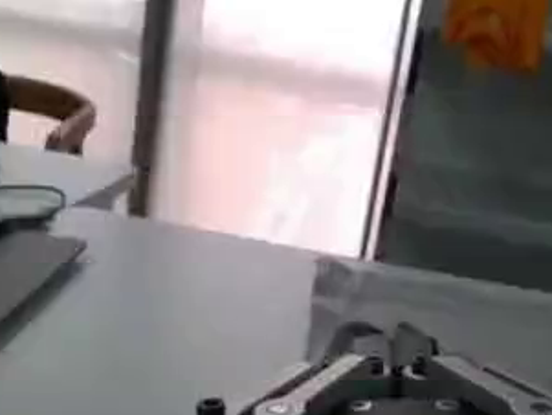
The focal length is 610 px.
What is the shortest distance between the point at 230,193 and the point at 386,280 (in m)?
1.299

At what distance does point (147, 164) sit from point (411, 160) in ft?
2.659

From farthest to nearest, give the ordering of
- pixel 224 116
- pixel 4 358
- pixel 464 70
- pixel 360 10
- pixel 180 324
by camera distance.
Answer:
1. pixel 224 116
2. pixel 360 10
3. pixel 464 70
4. pixel 180 324
5. pixel 4 358

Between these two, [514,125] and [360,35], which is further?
[360,35]

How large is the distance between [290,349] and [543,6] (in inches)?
35.49

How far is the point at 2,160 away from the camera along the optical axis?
79.2 centimetres

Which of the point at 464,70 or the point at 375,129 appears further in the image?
the point at 375,129

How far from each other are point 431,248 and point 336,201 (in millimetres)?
365

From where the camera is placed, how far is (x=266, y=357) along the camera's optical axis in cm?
41.5

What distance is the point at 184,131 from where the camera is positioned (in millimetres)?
1831

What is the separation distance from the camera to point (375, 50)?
64.83 inches

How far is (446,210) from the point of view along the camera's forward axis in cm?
113.0

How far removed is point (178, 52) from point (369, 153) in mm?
621

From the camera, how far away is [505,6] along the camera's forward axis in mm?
1026

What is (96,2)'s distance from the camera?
5.923ft

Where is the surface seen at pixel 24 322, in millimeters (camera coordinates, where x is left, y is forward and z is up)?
(162, 423, -75)

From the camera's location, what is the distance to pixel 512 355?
456 mm

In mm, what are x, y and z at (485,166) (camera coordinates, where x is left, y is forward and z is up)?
(-528, 1468, 104)

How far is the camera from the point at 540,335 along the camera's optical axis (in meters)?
0.499

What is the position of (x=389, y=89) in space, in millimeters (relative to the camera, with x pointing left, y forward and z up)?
(-321, 1657, 330)

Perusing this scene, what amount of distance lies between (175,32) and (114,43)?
188 mm

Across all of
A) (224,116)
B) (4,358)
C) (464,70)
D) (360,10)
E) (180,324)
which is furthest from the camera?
(224,116)

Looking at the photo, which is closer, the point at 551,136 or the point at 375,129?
the point at 551,136
